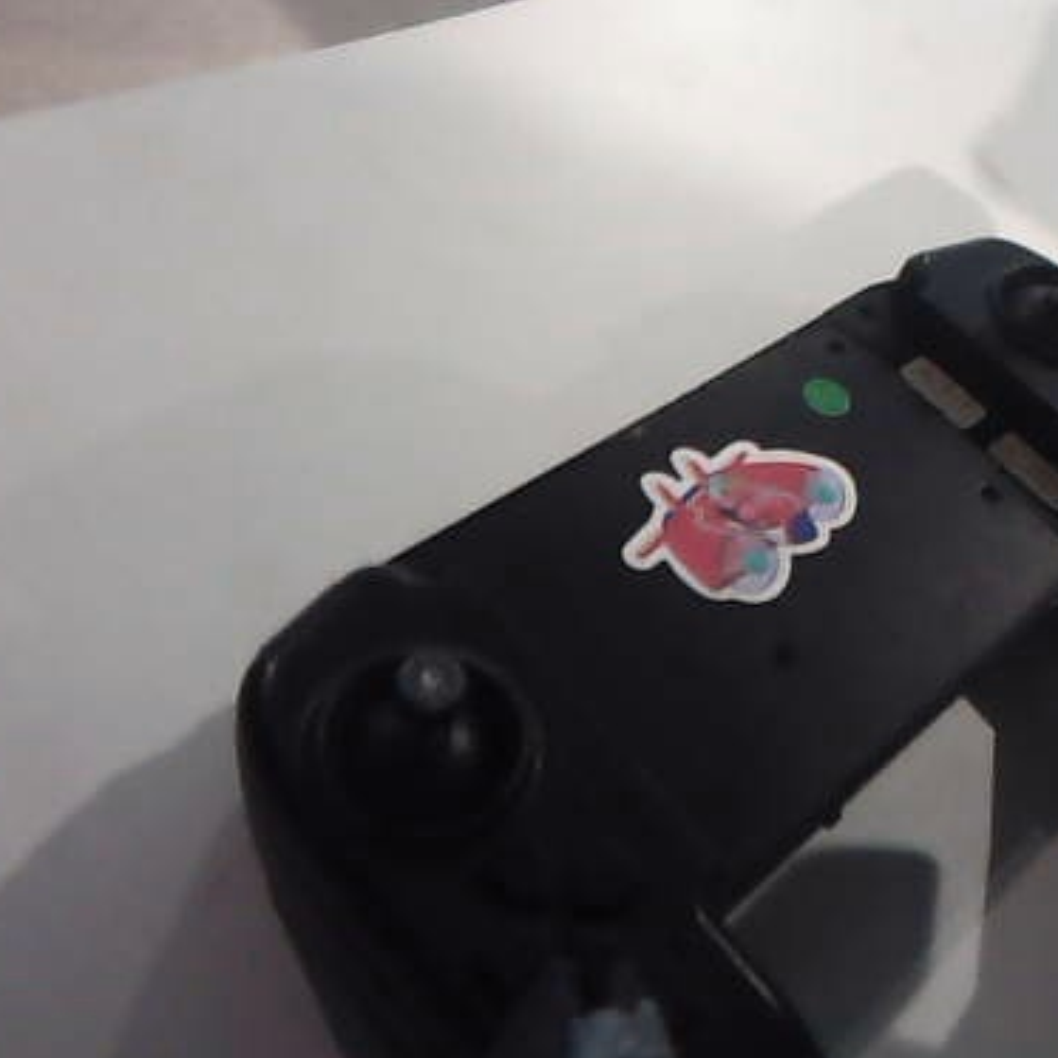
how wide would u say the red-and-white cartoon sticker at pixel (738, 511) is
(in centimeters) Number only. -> 3.5
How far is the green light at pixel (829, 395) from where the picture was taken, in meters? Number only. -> 0.266
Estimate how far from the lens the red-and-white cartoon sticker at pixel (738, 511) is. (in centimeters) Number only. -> 24.1
